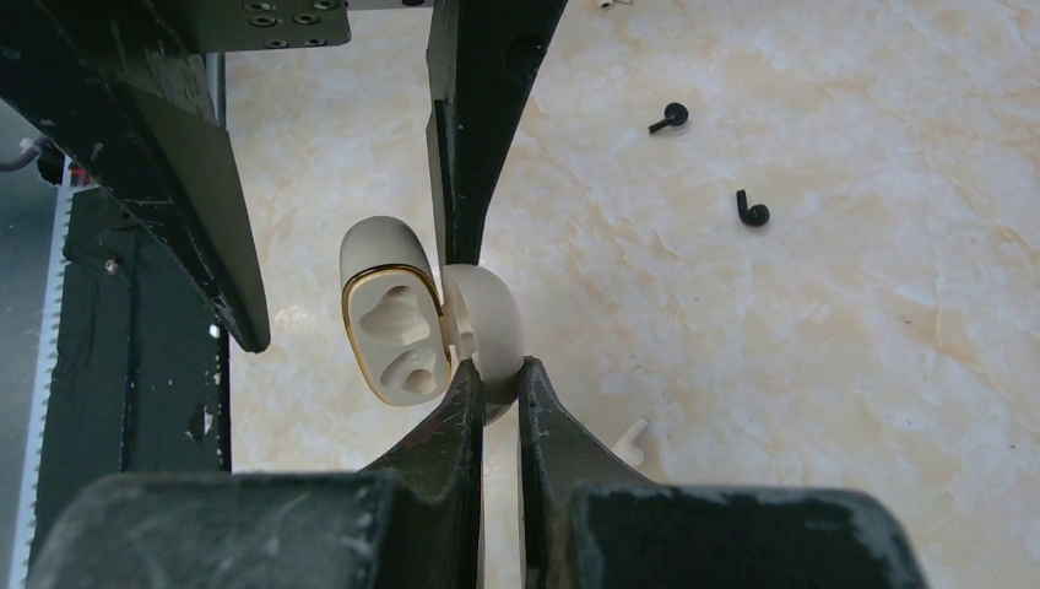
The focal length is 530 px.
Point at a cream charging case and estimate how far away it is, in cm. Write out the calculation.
Location: (406, 330)
Edges: (342, 311), (518, 311)
Apparent span = 518 - 342 = 176 px
Real span ≈ 4.0 cm
Distance from the camera = focal length × real span / apparent span = 530 × 4.0 / 176 = 12.0 cm
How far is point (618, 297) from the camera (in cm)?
35.4
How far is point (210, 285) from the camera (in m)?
0.121
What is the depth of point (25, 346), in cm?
37.0
